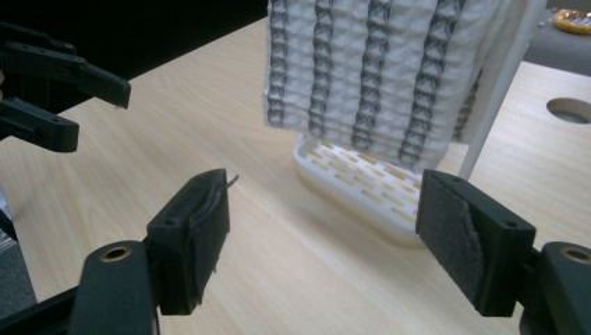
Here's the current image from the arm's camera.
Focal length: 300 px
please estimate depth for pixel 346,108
Approx. 209 millimetres

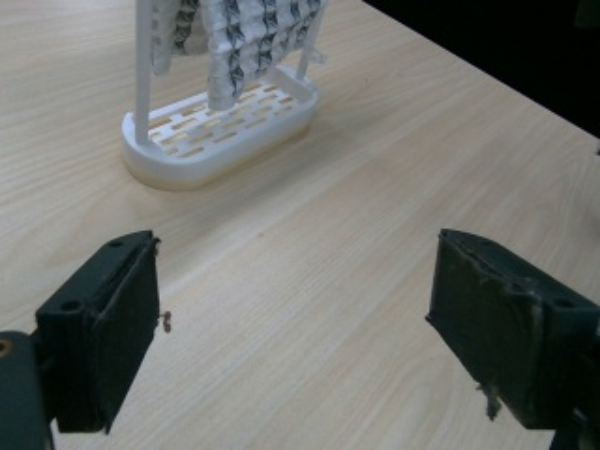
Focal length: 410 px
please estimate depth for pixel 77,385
Approx. 57 millimetres

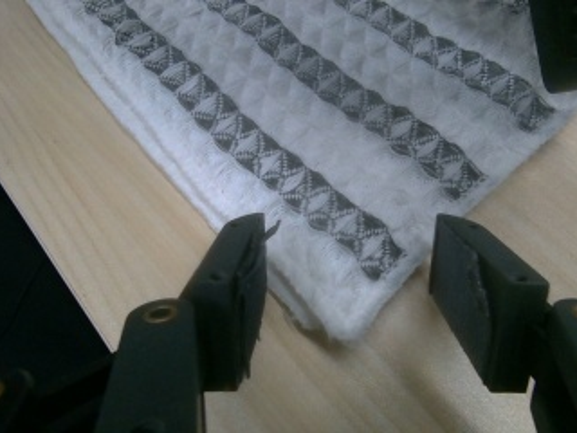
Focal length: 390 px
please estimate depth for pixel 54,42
Approx. 154 millimetres

